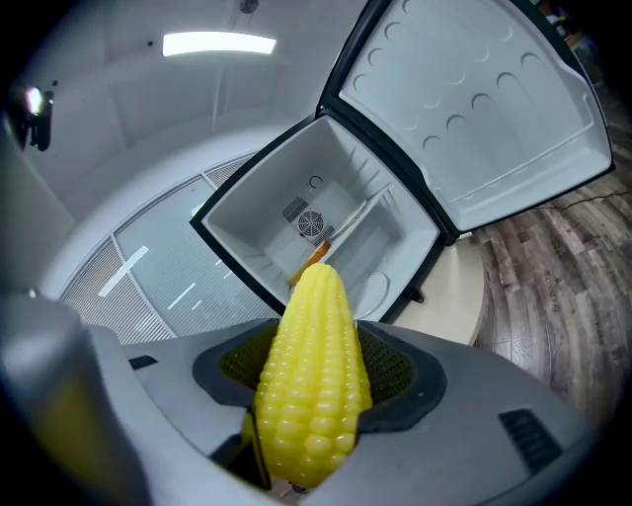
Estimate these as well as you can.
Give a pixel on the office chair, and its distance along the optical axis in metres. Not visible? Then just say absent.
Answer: absent
Based on this photo, what's the distance between the spot at (309, 255) and the open fridge at (325, 213)? Not visible? Then just say absent.
Answer: Roughly 0.147 m in a straight line.
